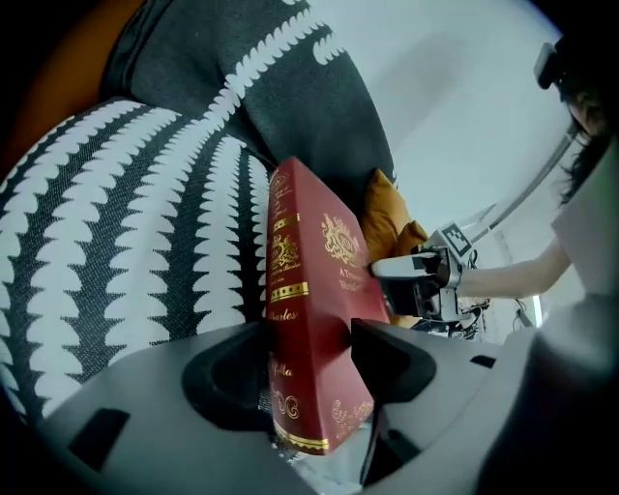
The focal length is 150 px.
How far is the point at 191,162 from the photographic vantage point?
0.436 ft

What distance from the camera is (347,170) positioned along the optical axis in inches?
15.44

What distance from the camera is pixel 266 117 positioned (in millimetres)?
215

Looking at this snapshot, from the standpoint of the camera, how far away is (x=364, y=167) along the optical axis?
1.314 feet

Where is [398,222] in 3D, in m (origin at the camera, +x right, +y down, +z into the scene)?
(0.297, -0.083, 0.443)

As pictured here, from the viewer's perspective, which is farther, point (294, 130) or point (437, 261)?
point (294, 130)

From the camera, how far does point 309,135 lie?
0.916 ft

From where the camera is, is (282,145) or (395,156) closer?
(282,145)

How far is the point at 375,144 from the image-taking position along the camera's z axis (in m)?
0.355

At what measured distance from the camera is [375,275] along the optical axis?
0.623ft

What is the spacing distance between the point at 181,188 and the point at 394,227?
20.26 inches

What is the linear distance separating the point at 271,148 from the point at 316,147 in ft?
0.355

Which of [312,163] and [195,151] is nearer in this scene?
[195,151]

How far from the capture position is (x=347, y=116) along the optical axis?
266 mm

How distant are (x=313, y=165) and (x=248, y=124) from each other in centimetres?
18.5

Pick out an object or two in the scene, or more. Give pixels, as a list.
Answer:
- book (309, 290)

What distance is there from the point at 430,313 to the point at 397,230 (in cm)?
31.9

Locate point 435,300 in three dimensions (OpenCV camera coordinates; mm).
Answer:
(193, 82, 177)
